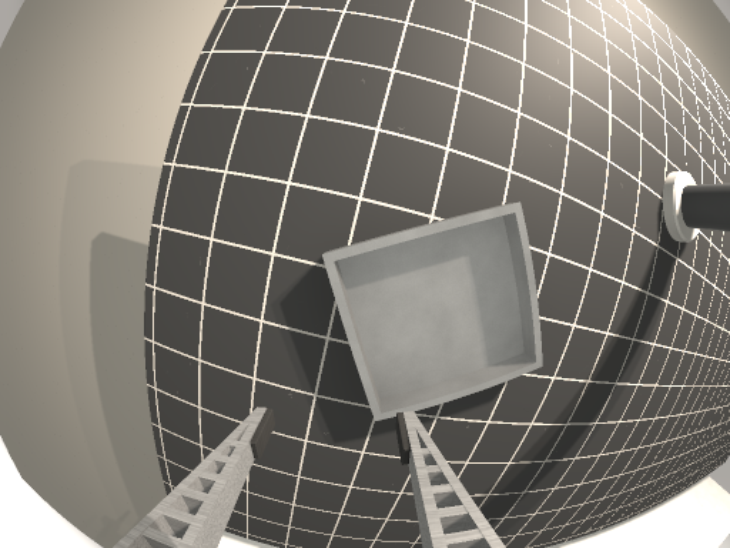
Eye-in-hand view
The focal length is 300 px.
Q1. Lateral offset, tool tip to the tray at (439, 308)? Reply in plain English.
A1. Approximately 0.072 meters right.

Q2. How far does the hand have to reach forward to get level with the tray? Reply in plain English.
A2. Still 0.147 meters.

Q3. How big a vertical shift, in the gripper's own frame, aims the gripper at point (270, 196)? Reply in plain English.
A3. Around 0.090 meters up, I think.

